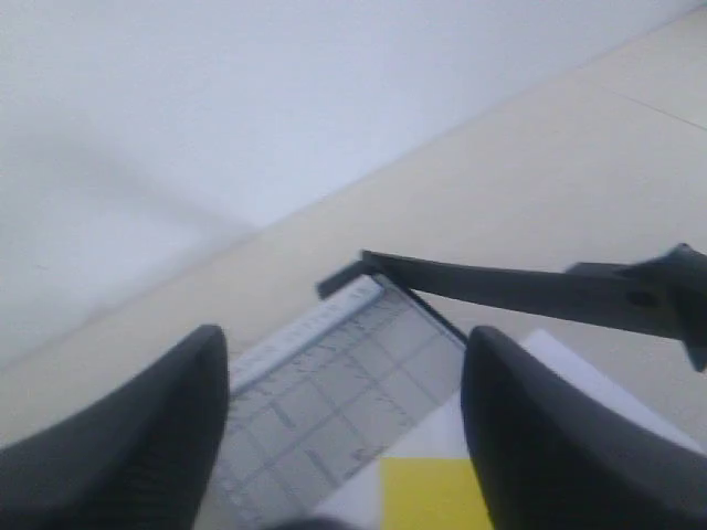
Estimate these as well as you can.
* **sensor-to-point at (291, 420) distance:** 32.4 centimetres
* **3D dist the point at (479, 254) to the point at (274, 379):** 20.8 centimetres
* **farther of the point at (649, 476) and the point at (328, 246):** the point at (328, 246)
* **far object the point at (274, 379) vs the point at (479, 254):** the point at (479, 254)
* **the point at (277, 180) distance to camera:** 47.4 centimetres
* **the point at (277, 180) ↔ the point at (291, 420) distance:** 22.3 centimetres
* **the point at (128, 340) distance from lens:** 42.2 centimetres
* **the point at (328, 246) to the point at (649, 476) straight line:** 40.6 centimetres
